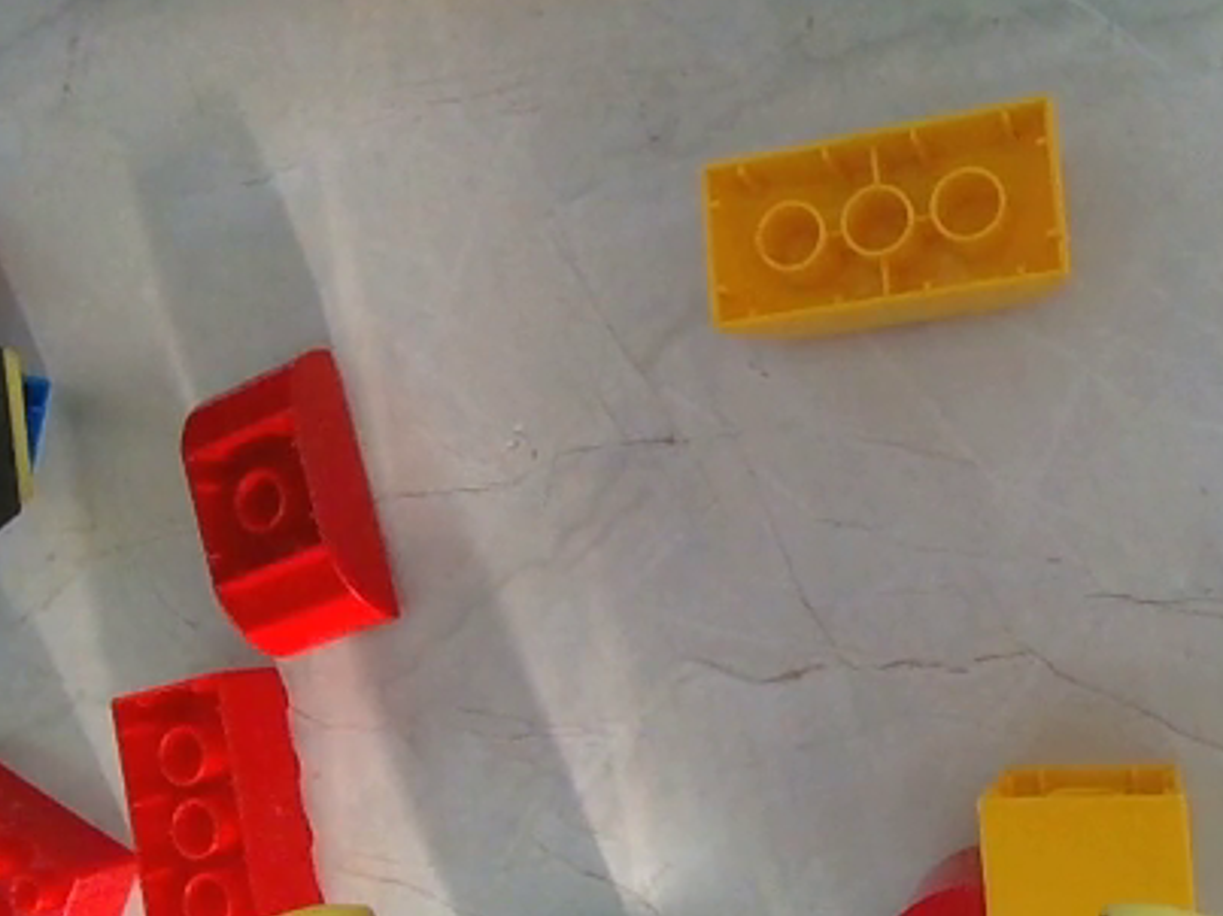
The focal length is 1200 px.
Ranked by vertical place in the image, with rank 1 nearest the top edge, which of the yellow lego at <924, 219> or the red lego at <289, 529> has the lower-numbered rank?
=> the yellow lego
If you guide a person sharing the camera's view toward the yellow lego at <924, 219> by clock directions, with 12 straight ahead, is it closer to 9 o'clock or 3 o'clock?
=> 3 o'clock
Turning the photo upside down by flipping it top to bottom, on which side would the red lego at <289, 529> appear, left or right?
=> left
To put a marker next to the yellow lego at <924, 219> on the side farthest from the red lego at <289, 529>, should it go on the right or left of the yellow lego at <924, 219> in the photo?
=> right
